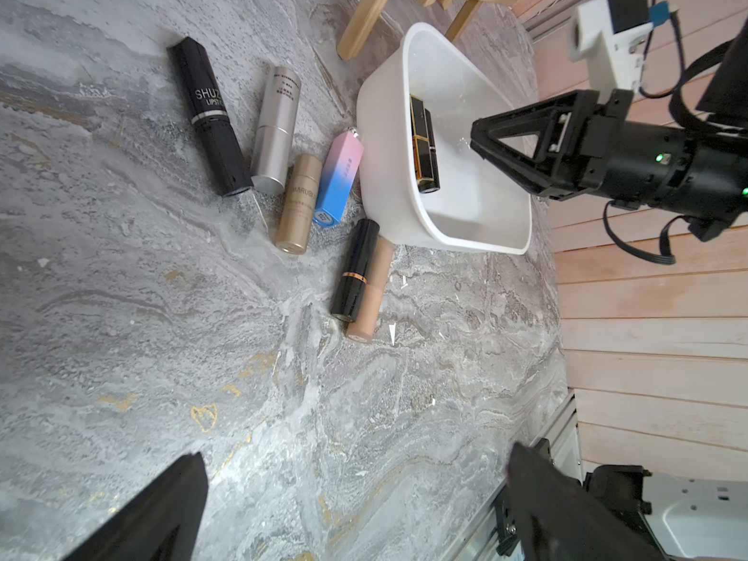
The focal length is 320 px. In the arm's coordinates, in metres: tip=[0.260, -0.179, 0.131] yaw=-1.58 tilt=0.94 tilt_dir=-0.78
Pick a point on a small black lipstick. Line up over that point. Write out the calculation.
Small black lipstick: pixel (213, 128)
Spot straight below the gripper: (211, 403)
Gap right in the picture ~ -0.015 m
Gap up in the picture ~ 0.141 m
Picture right, in the arm's axes = (cos(yaw), sin(yaw)) = (cos(-1.58), sin(-1.58)) = (-0.009, -1.000)
Picture up, in the arm's axes = (-sin(yaw), cos(yaw)) = (1.000, -0.009)
Move = gap right * picture right + gap up * picture up = -0.015 * (-0.009, -1.000) + 0.141 * (1.000, -0.009) = (0.141, 0.014) m
New position = tip + move = (0.260, -0.179) + (0.141, 0.014) = (0.401, -0.165) m
Length of the move = sqrt(0.141**2 + 0.014**2) = 0.142 m
Lined up before moving (within 0.02 m)? 0.142 >= 0.02, so no
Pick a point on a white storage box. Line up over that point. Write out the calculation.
White storage box: pixel (474, 216)
Spot straight below the gripper: (211, 403)
Gap right in the picture ~ 0.303 m
Gap up in the picture ~ 0.171 m
Picture right, in the arm's axes = (cos(yaw), sin(yaw)) = (cos(-1.58), sin(-1.58)) = (-0.009, -1.000)
Picture up, in the arm's axes = (-sin(yaw), cos(yaw)) = (1.000, -0.009)
Move = gap right * picture right + gap up * picture up = 0.303 * (-0.009, -1.000) + 0.171 * (1.000, -0.009) = (0.168, -0.305) m
New position = tip + move = (0.260, -0.179) + (0.168, -0.305) = (0.428, -0.484) m
Length of the move = sqrt(0.168**2 + (-0.305)**2) = 0.348 m
Lined up before moving (within 0.02 m)? 0.348 >= 0.02, so no
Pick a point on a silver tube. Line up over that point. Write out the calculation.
Silver tube: pixel (283, 86)
Spot straight below the gripper: (211, 403)
Gap right in the picture ~ 0.024 m
Gap up in the picture ~ 0.182 m
Picture right, in the arm's axes = (cos(yaw), sin(yaw)) = (cos(-1.58), sin(-1.58)) = (-0.009, -1.000)
Picture up, in the arm's axes = (-sin(yaw), cos(yaw)) = (1.000, -0.009)
Move = gap right * picture right + gap up * picture up = 0.024 * (-0.009, -1.000) + 0.182 * (1.000, -0.009) = (0.182, -0.026) m
New position = tip + move = (0.260, -0.179) + (0.182, -0.026) = (0.442, -0.205) m
Length of the move = sqrt(0.182**2 + (-0.026)**2) = 0.184 m
Lined up before moving (within 0.02 m)? 0.184 >= 0.02, so no
